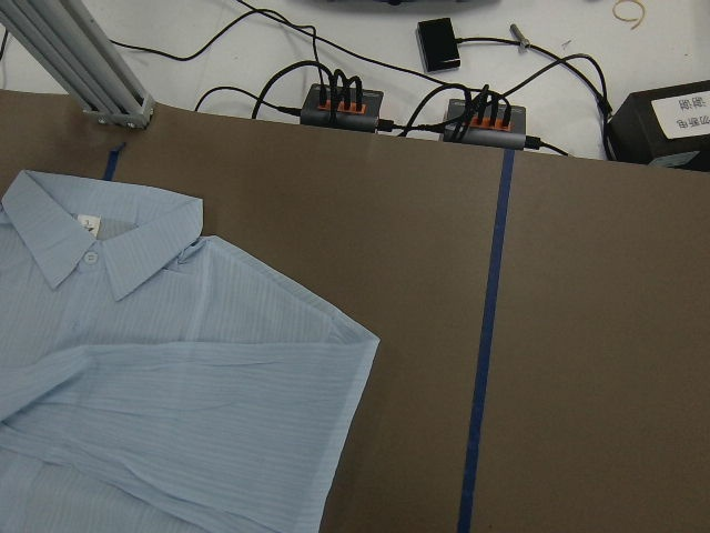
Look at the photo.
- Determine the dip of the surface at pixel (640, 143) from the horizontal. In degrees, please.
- 89°.
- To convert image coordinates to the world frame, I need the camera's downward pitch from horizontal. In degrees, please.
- 73°.
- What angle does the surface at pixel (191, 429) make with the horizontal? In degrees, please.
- 1°.
